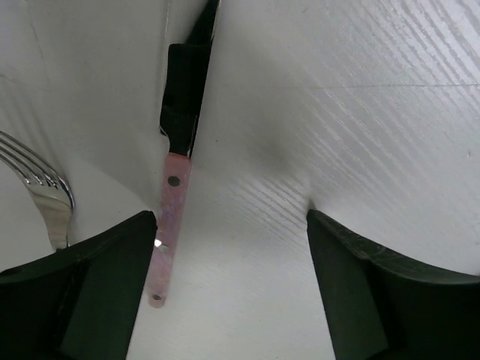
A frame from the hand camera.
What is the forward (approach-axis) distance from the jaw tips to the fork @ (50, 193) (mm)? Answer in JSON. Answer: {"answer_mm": 12}
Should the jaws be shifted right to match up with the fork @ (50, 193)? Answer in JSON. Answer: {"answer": false}
